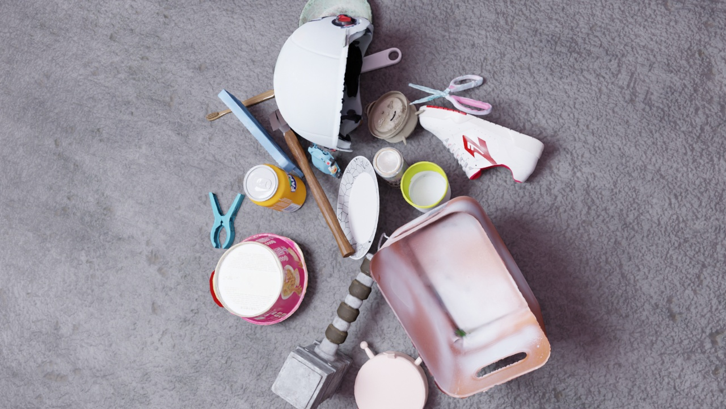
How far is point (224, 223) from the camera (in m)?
1.073
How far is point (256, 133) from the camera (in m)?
1.024
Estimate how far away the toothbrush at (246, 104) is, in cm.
111.5
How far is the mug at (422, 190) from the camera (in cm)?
95.3
